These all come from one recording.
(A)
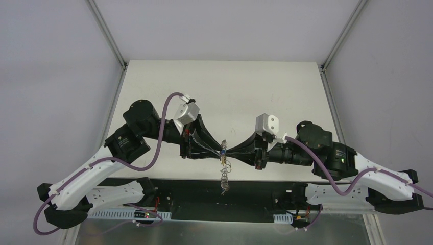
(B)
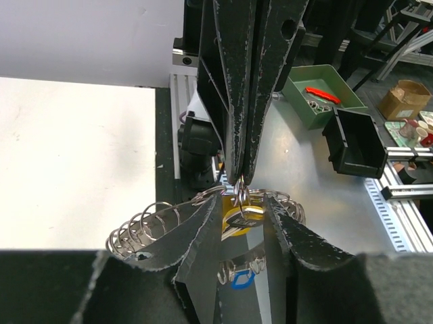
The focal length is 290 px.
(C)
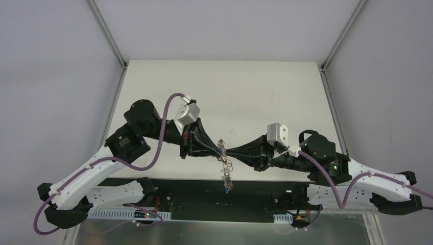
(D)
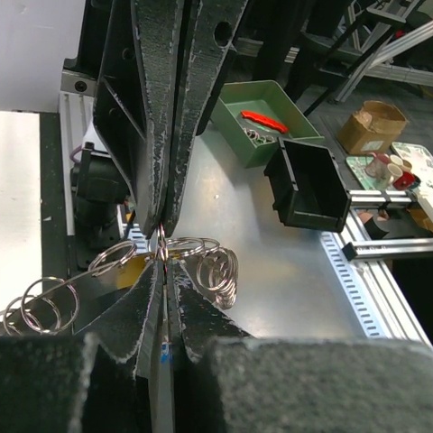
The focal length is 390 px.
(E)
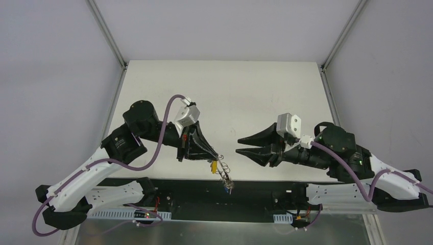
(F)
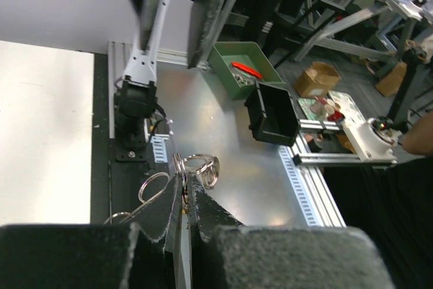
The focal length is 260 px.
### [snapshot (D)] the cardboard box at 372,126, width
Approx. 40.6 cm

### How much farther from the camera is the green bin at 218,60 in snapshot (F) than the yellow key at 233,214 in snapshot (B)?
64.4 cm

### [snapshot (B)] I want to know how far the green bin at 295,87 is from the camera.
Approx. 80.9 cm

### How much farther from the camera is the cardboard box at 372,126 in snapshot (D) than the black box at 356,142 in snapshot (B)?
146.5 cm

